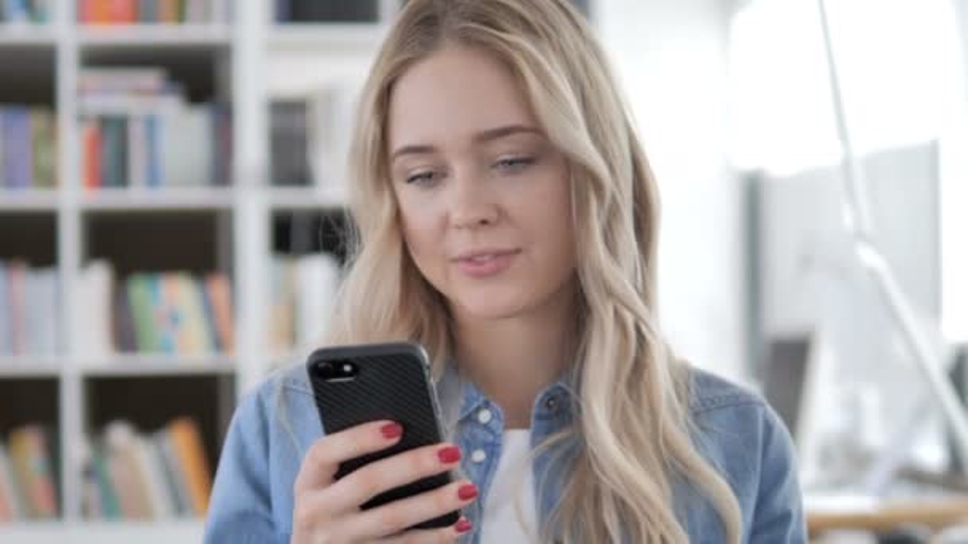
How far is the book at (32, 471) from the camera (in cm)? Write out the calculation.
Edge pixels: (23, 425), (40, 518)
Actual span: about 23.0 cm
Apparent span = sqrt((40 - 23)^2 + (518 - 425)^2) = 95 px
Focal length: about 1380 px
Depth = focal length * actual span / apparent span = 1380 * 23.0 / 95 = 334.1 cm
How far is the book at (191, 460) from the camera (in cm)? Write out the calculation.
Edge pixels: (172, 420), (205, 514)
Actual span: about 24.5 cm
Apparent span = sqrt((205 - 172)^2 + (514 - 420)^2) = 100 px
Depth = focal length * actual span / apparent span = 1380 * 24.5 / 100 = 338.1 cm
